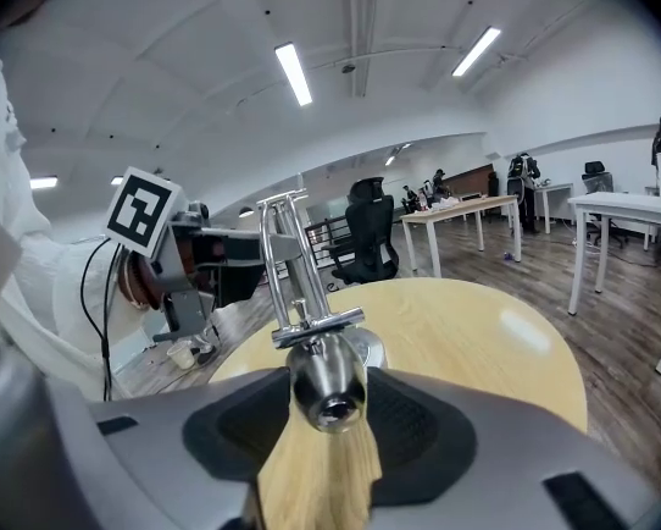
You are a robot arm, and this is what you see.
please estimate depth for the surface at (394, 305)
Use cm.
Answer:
40.8
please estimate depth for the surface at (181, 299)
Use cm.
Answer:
14.5
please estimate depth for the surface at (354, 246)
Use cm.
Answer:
149.0
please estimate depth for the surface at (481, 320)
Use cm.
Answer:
25.7
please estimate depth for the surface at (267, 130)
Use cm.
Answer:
351.8
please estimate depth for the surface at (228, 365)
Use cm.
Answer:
33.2
